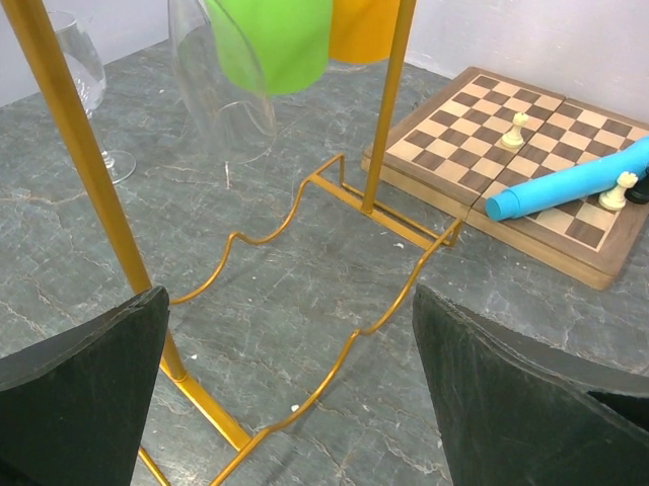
Operator: How far apart are point [553, 174] and point [337, 378] in real space, point to point?
(1) 0.63 m (2) 0.07 m (3) 0.31 m (4) 0.15 m
Robot: 3
Operator: Say whether point [17, 348] is located less than 0.3 m from the camera that shot this.
(1) Yes (2) No
Robot: 2
Operator: Give the depth of point [331, 346] relative to the camera.
(1) 0.38 m (2) 0.77 m
Robot: 1
Operator: Point [553, 174] is how far from the camera?
(1) 0.12 m (2) 0.23 m (3) 0.46 m (4) 0.93 m
Robot: 3
